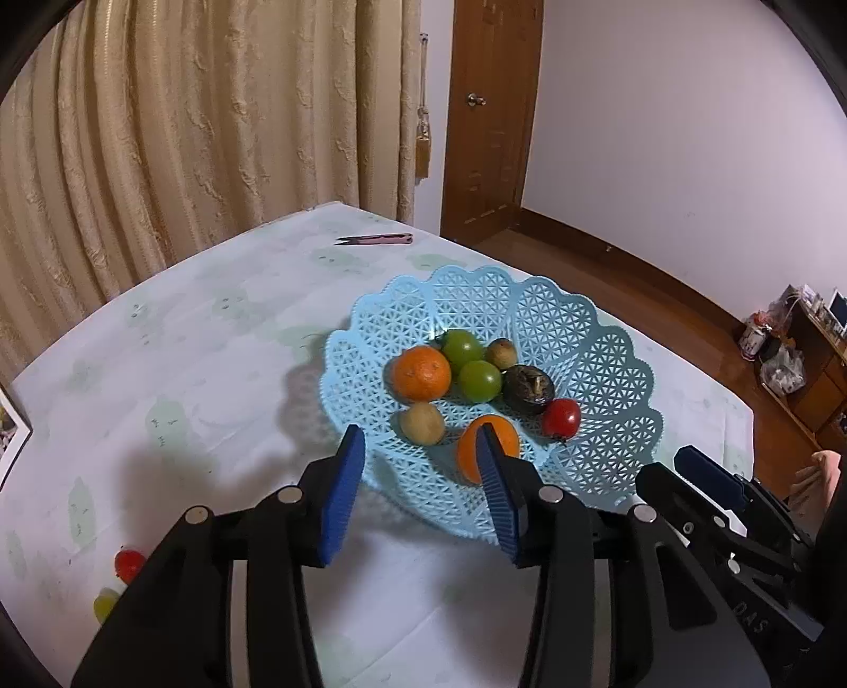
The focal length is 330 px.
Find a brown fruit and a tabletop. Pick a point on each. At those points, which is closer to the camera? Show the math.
Brown fruit: at (422, 422), depth ≈ 19.1 cm
Tabletop: at (201, 371), depth ≈ 24.2 cm
Depths: 19.1 < 24.2
Closer to the camera: brown fruit
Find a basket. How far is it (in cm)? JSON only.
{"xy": [609, 371], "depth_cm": 21.3}
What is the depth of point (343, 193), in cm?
94.7
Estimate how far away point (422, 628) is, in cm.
12.3
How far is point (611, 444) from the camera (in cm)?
17.7
